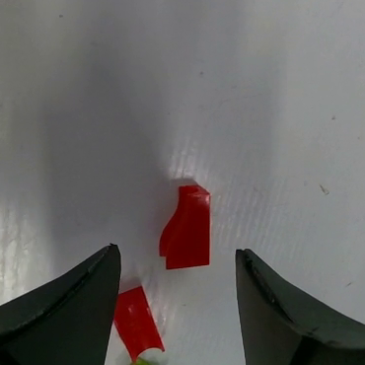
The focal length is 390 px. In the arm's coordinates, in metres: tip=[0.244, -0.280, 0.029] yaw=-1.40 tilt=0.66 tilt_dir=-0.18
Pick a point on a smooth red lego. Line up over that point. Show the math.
Smooth red lego: pixel (187, 229)
Spot straight below the gripper: (171, 246)
Gap right in the image ≈ 0.006 m
Gap up in the image ≈ 0.007 m
Image right, in the arm's axes = (cos(yaw), sin(yaw)) = (cos(-1.40), sin(-1.40)) = (0.170, -0.985)
Image up, in the arm's axes = (-sin(yaw), cos(yaw)) = (0.985, 0.170)
Move = gap right · image right + gap up · image up = 0.006 · (0.170, -0.985) + 0.007 · (0.985, 0.170) = (0.008, -0.005) m
Target = tip + move = (0.244, -0.280) + (0.008, -0.005) = (0.252, -0.285) m
Distance to move = √(0.008² + (-0.005)²) = 0.009 m
Lined up before moving (within 0.02 m)? 0.009 < 0.02, so yes
